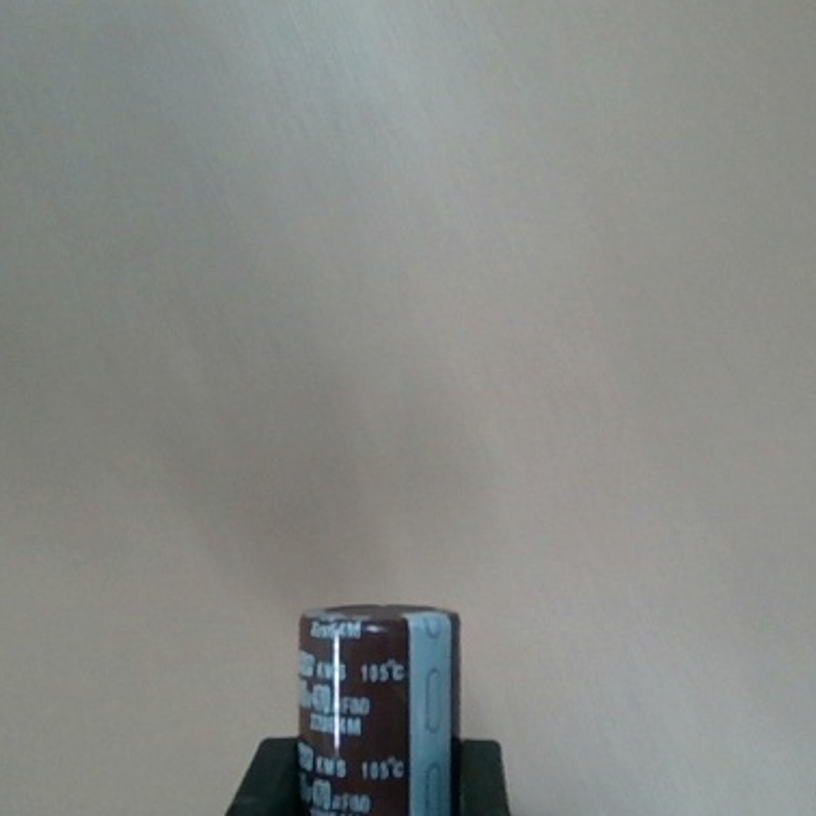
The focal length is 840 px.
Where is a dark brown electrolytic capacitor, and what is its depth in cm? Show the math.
Pixel: (376, 732)
Opposite edges: (298, 748), (454, 748)
Span in pixels = 454 - 298 = 156 px
Real span ≈ 2.6 cm
Distance from the camera = focal length × real span / span in pixels = 840 × 2.6 / 156 = 14.0 cm
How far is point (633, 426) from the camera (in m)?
0.231
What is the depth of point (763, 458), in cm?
23.1
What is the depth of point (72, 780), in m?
0.240
